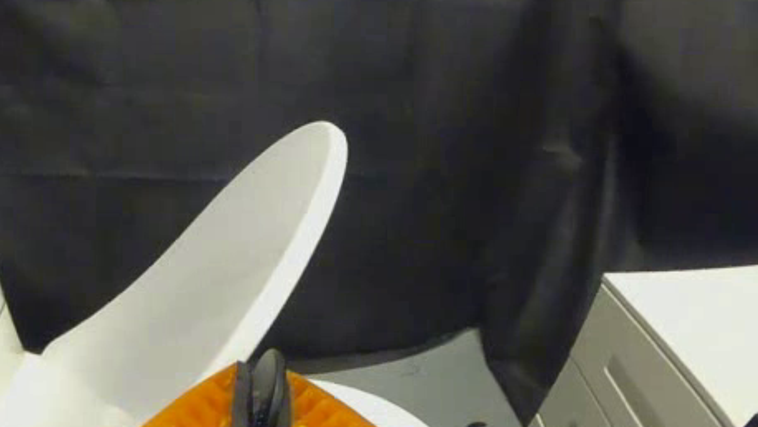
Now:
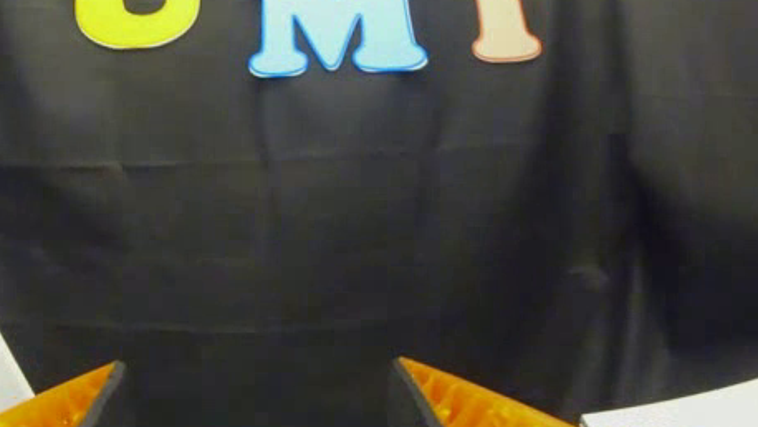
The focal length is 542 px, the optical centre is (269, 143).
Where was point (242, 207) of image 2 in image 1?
[228, 46]
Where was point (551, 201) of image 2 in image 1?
[532, 70]
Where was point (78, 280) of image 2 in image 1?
[47, 122]
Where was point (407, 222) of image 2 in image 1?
[394, 73]
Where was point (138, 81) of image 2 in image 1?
out of view
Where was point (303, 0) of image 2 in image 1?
out of view
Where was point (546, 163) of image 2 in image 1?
[531, 32]
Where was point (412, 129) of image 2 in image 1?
out of view
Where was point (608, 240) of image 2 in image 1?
[583, 116]
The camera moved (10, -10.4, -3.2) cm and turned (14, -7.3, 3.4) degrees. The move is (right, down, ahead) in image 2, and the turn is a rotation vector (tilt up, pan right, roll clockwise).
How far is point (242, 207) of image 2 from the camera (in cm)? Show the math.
Match in image 1: (228, 46)
Lens distortion: too large to triangulate
Depth ≈ 106.0 cm
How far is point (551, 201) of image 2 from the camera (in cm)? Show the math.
Match in image 1: (532, 70)
Lens distortion: too large to triangulate
Depth ≈ 104.7 cm
